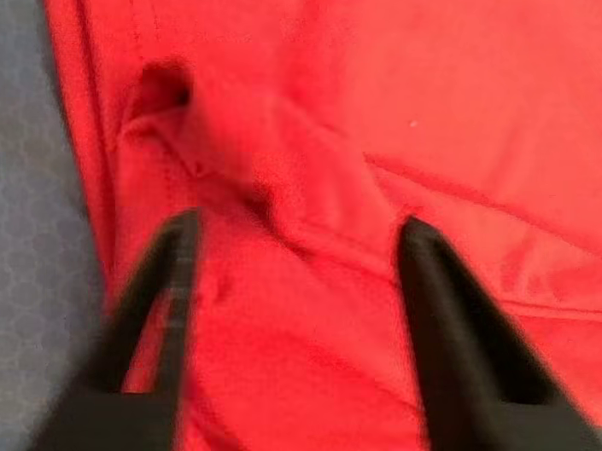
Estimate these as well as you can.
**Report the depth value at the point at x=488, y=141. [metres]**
0.255 m

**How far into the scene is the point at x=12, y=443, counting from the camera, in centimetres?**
14.0 cm

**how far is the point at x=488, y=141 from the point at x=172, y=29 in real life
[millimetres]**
151 mm

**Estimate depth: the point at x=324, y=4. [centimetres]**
20.4 cm

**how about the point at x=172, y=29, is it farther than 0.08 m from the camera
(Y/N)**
Y

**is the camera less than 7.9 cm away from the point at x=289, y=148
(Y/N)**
N

